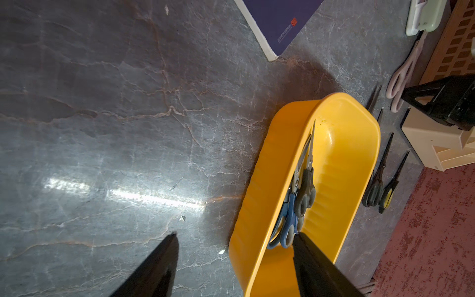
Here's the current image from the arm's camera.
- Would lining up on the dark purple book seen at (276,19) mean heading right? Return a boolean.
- True
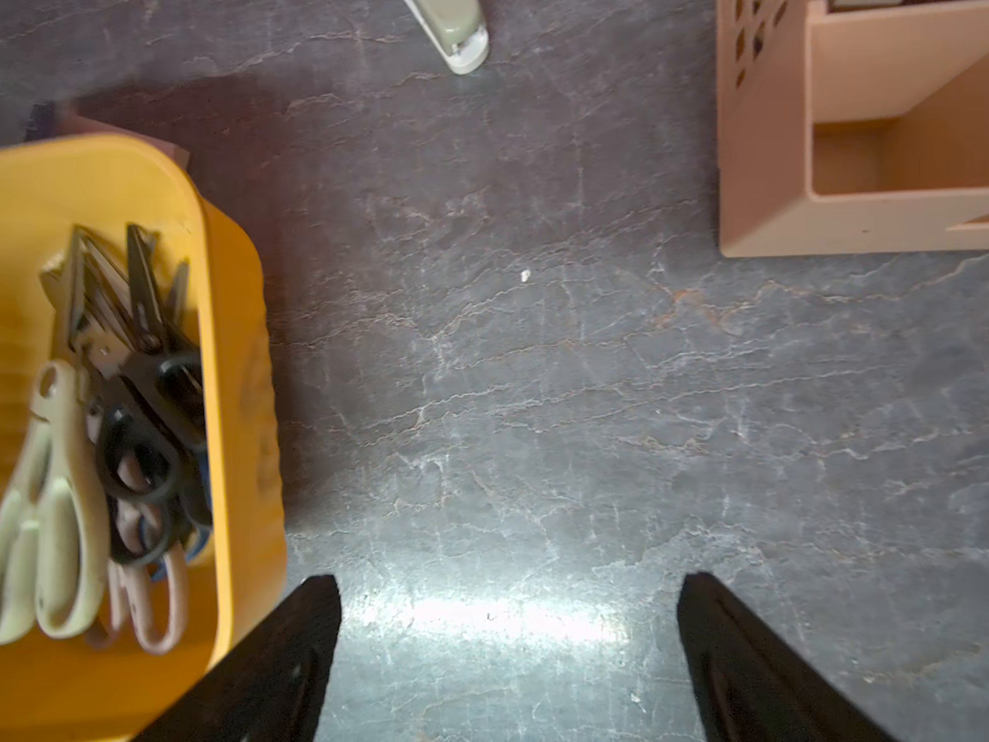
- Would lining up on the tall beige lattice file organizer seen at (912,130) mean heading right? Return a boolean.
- True
